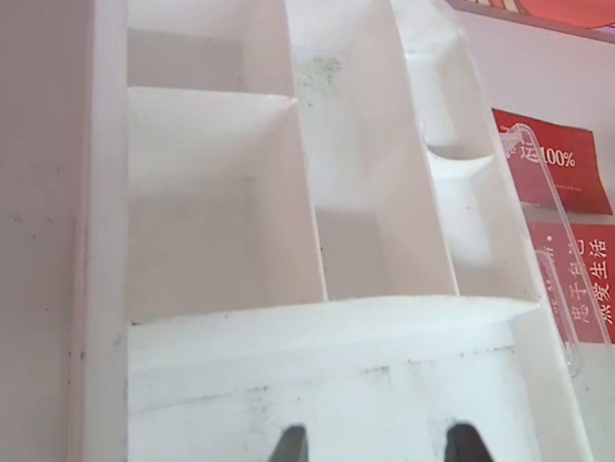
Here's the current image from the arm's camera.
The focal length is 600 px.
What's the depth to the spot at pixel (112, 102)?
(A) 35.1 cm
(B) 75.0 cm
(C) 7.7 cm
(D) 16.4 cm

D

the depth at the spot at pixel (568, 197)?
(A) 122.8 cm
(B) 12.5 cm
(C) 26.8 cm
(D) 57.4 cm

D

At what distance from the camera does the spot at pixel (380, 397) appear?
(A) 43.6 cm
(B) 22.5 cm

B

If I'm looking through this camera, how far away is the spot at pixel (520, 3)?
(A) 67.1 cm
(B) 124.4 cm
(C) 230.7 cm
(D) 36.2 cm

A

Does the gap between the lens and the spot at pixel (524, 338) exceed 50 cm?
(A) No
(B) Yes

A

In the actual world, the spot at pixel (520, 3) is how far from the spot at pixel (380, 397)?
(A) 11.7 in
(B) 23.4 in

B

